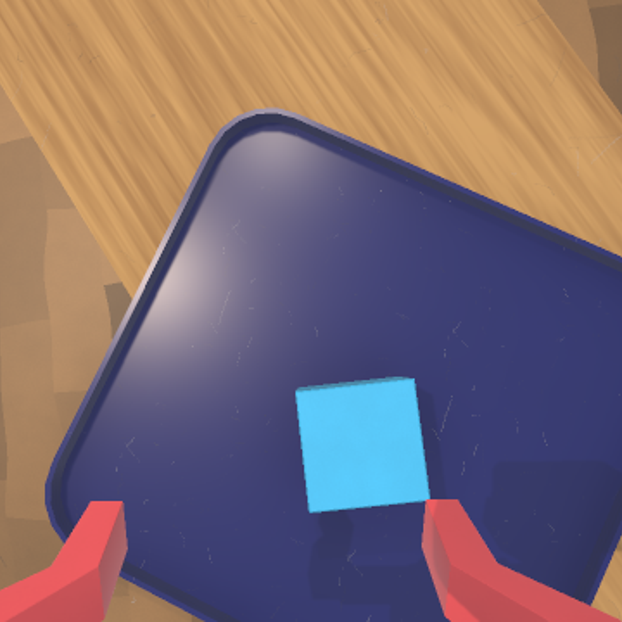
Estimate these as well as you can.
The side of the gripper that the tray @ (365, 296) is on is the right.
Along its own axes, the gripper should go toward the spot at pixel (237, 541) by 0.018 metres to the left and 0.110 metres down.
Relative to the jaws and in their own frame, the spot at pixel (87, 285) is 0.095 metres to the left, 0.001 metres up and 0.185 metres forward.
